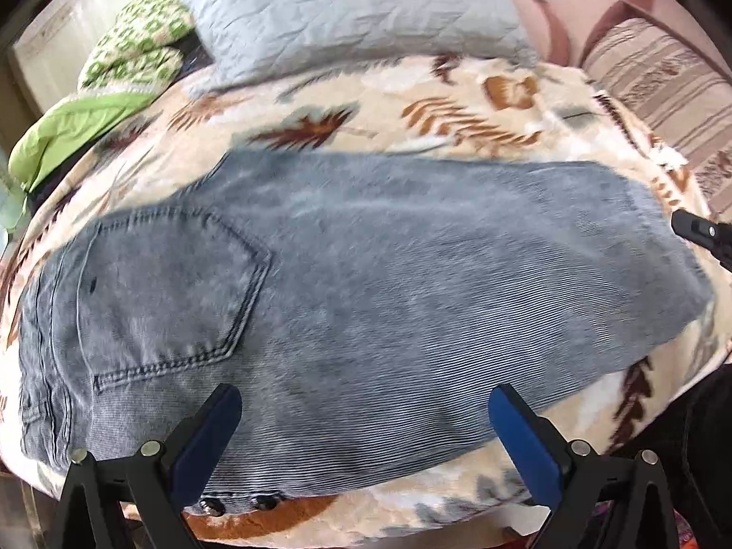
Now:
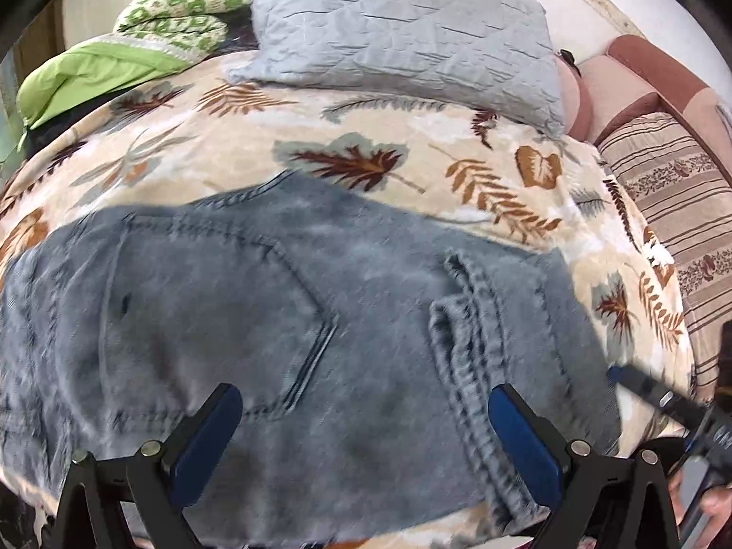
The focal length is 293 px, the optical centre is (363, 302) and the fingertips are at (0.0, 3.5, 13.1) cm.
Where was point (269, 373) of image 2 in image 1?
[208, 319]
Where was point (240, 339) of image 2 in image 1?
[181, 295]
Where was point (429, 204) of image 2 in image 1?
[379, 143]
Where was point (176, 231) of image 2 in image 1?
[132, 223]
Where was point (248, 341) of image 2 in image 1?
[188, 295]
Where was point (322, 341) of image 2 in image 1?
[256, 282]
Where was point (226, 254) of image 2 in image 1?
[170, 229]
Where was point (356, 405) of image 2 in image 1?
[294, 342]
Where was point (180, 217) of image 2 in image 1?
[134, 211]
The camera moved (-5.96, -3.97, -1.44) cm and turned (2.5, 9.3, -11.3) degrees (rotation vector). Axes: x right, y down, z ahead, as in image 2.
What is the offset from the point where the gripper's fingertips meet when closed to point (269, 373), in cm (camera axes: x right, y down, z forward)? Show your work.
In image 1: (208, 319)
Lens distortion: too large to triangulate
Depth by eye ≈ 14.3 cm
Right of the camera ≈ -4.9 cm
Down from the camera ≈ 3.7 cm
From the fingertips = (right, down, depth) − fingertips = (-4.9, 3.7, 14.3) − (0.0, 3.5, 13.1) = (-4.9, 0.2, 1.2) cm
Between the fingers? maybe
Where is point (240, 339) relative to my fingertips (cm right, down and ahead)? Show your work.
In image 1: (181, 295)
Lens distortion: too large to triangulate
Depth by eye ≈ 13.9 cm
Right of the camera ≈ -6.3 cm
Down from the camera ≈ 1.9 cm
From the fingertips = (right, down, depth) − fingertips = (-6.3, 1.9, 13.9) − (0.0, 3.5, 13.1) = (-6.3, -1.6, 0.8) cm
Between the fingers? no
